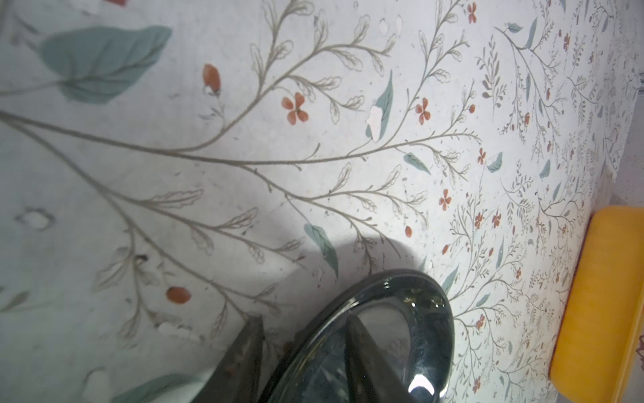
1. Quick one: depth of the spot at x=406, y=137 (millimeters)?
The camera is 129 mm from the spot at x=406, y=137.
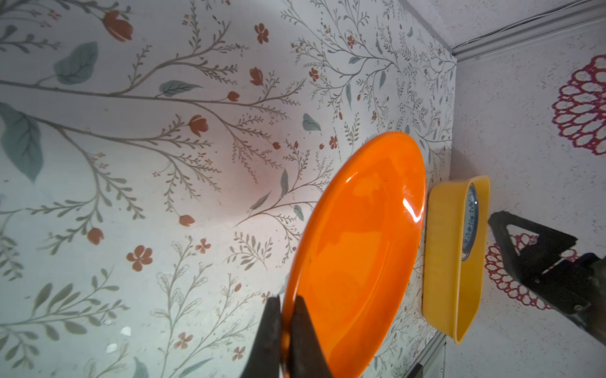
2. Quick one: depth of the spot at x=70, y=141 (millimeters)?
The camera is 131 mm from the spot at x=70, y=141.
